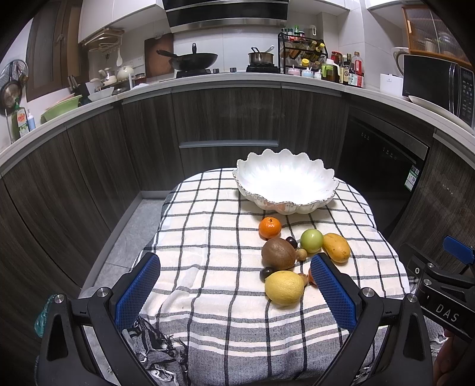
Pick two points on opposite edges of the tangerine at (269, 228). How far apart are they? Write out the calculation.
Real size ≈ 4.9 cm
Edges: (258, 228), (281, 228)
Apparent size = 281 - 258 = 23 px
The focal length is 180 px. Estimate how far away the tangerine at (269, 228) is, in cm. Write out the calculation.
Distance from the camera = focal length * real size / apparent size = 180 * 4.9 / 23 = 38.3 cm
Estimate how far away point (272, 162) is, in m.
0.579
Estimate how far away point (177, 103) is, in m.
0.876
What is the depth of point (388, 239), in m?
0.544
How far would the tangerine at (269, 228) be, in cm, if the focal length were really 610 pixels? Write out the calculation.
Distance from the camera = focal length * real size / apparent size = 610 * 4.9 / 23 = 130.0 cm
